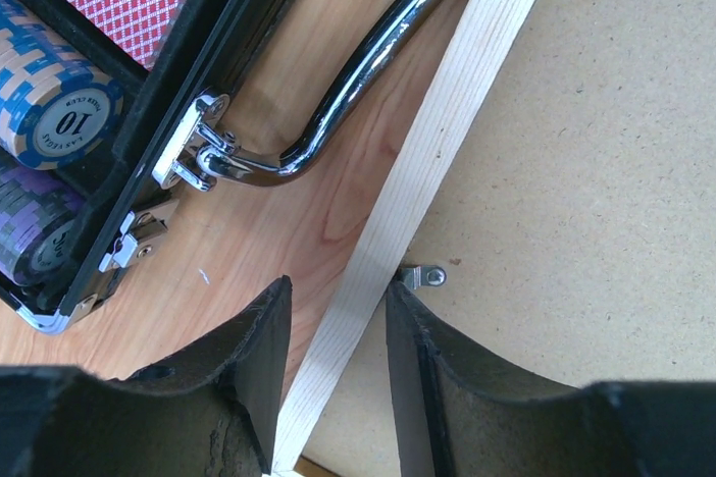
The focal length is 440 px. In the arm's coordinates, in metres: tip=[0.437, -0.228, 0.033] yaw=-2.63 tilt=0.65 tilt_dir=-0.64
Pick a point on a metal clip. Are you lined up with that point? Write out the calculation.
Metal clip: at (143, 227)
Where the gripper would land if it went straight down: (345, 278)
Gap right in the image ≈ -0.064 m
Gap up in the image ≈ 0.020 m
Image right, in the arm's axes = (cos(yaw), sin(yaw)) = (cos(-2.63), sin(-2.63)) = (-0.872, -0.490)
Image up, in the arm's axes = (-sin(yaw), cos(yaw)) = (0.490, -0.872)
Move = gap right * image right + gap up * image up = -0.064 * (-0.872, -0.490) + 0.020 * (0.490, -0.872) = (0.066, 0.014) m
Target = tip + move = (0.437, -0.228) + (0.066, 0.014) = (0.503, -0.214) m
Length of the move = sqrt(0.066^2 + 0.014^2) = 0.067 m
Lined up (within 0.02 m)? 0.067 >= 0.02, so no
